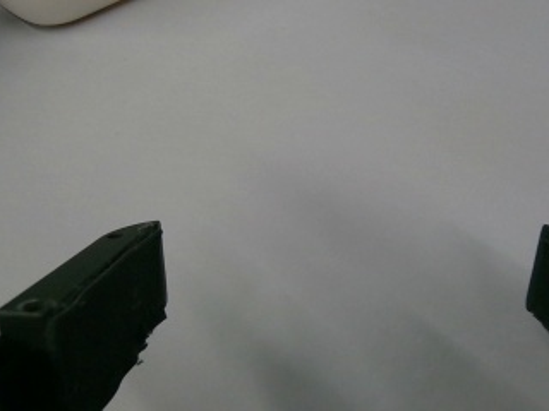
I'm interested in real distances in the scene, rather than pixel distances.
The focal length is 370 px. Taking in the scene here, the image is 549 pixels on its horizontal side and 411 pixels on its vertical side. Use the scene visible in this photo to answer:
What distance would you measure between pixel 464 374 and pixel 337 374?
0.04 metres

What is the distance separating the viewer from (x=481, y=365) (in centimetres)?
10.6

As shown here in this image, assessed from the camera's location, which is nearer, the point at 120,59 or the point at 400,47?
the point at 400,47

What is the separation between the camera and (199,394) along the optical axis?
117mm

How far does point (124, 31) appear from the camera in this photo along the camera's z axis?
0.27 metres

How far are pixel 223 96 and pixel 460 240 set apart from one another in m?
0.14

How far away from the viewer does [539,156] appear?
0.15 m

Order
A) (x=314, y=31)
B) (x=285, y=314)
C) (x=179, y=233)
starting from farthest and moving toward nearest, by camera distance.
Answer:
(x=314, y=31), (x=179, y=233), (x=285, y=314)

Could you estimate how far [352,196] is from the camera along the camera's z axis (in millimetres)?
152

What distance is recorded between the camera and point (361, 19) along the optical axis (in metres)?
0.23

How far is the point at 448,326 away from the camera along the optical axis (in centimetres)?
11.5

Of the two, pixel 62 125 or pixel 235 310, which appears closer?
pixel 235 310

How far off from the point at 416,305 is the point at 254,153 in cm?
9.9

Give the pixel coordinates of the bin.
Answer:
[55, 7]

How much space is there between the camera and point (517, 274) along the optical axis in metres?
0.12

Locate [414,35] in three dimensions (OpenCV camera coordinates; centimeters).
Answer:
(8.4, -10.2, 21.6)

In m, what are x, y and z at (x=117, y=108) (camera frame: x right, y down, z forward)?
(-0.087, -0.054, 0.216)

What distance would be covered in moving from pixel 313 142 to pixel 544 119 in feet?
0.35
